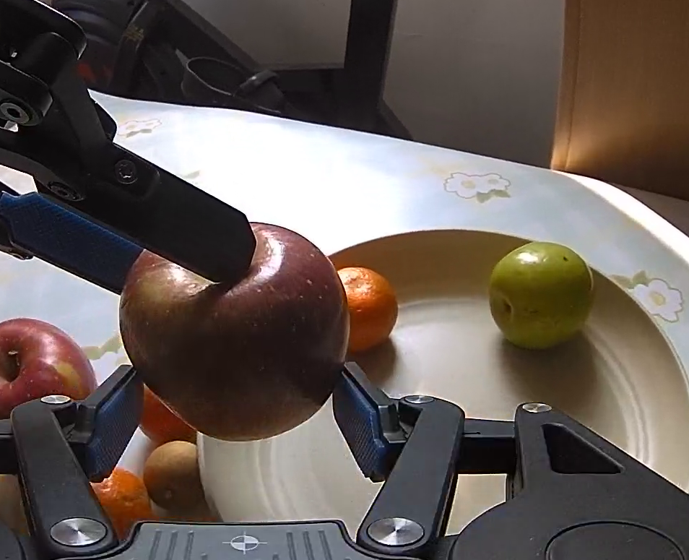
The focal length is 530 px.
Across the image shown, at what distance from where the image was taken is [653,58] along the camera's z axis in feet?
0.990

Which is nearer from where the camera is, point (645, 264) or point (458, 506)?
point (458, 506)

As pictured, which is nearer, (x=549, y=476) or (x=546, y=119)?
(x=549, y=476)

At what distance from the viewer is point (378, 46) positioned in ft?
2.320

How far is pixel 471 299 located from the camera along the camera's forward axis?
256mm

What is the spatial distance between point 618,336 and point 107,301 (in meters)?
0.262

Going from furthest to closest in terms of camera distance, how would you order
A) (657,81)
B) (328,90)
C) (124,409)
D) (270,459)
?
(328,90), (657,81), (270,459), (124,409)

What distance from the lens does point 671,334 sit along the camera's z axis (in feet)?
0.780

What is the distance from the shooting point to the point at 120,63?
0.844 metres

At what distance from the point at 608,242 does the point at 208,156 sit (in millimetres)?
292

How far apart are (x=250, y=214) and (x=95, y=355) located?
13.5 cm

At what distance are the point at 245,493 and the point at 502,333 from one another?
0.421 ft

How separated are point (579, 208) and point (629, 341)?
0.130 metres

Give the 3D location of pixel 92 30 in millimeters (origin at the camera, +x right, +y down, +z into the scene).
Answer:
(-454, -467, 851)

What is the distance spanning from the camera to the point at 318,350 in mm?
119

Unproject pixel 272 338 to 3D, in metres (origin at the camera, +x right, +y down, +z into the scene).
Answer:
(-0.015, 0.012, 0.112)

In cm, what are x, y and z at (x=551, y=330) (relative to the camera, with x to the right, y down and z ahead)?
(8.8, 2.2, 21.6)

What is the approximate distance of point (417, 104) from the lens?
1.034 m

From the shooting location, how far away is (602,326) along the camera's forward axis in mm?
225

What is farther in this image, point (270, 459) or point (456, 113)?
point (456, 113)

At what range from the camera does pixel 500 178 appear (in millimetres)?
351

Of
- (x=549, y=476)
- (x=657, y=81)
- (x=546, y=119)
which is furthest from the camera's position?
(x=546, y=119)

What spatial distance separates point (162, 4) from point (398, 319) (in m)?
0.788
